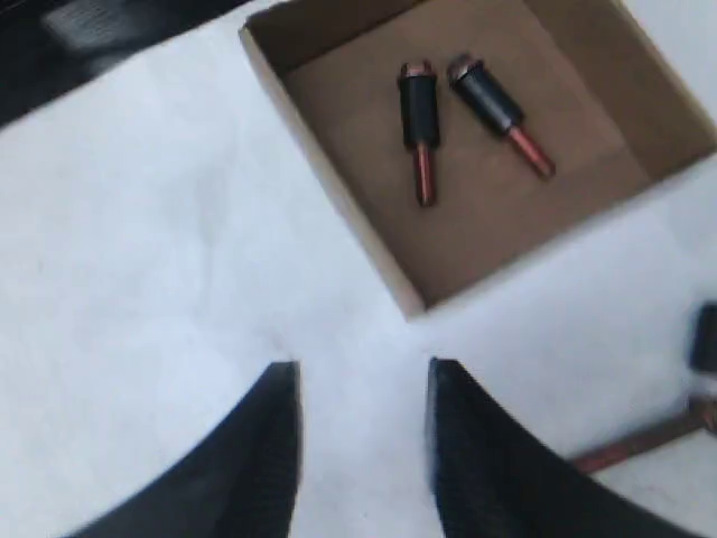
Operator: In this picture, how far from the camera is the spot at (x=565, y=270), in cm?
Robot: 27.7 cm
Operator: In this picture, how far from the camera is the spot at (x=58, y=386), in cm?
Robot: 26.5 cm
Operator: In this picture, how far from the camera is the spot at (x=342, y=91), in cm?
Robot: 29.8 cm
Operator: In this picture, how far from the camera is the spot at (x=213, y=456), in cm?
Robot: 7.9 cm
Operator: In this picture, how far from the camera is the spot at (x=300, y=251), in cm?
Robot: 27.8 cm
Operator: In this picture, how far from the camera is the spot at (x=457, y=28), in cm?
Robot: 30.5 cm
